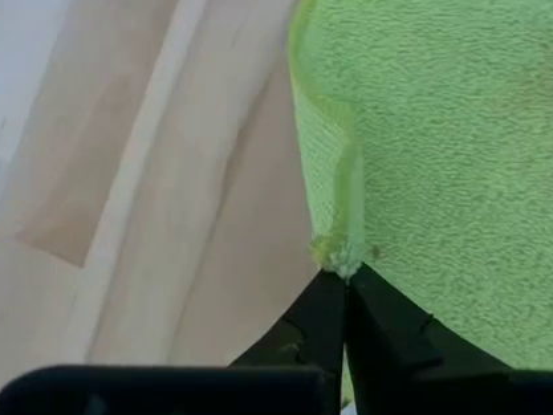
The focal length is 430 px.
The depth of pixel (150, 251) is 165 mm.
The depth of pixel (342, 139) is 147 mm.
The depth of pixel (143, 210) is 167 mm.
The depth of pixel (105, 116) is 173 mm.
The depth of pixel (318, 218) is 147 mm.
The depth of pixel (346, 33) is 148 mm.
